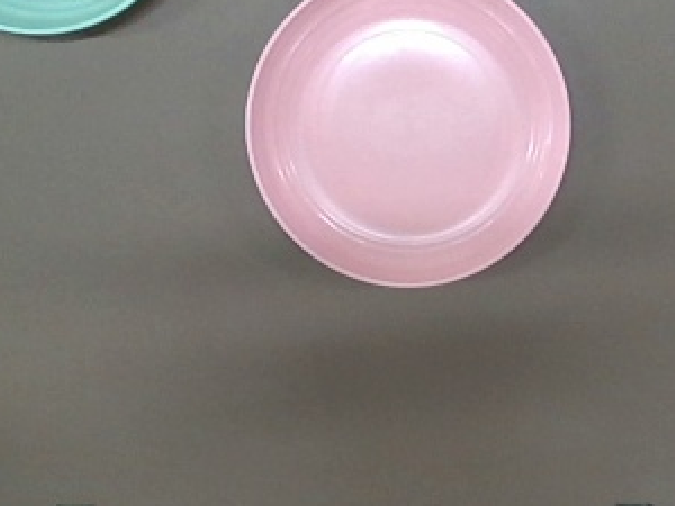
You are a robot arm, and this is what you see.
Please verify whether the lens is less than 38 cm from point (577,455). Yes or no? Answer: no
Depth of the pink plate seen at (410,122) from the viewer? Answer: 54.5 cm
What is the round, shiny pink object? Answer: It is a pink plate with a raised rim.
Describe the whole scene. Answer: A glossy pink plate sits near the top of a plain grey-brown surface, with its upper edge cut off by the frame. Part of a mint-green dish shows in the top left corner. The rest of the surface is mostly empty, with soft shadows across it and small dark bits at the bottom edge.
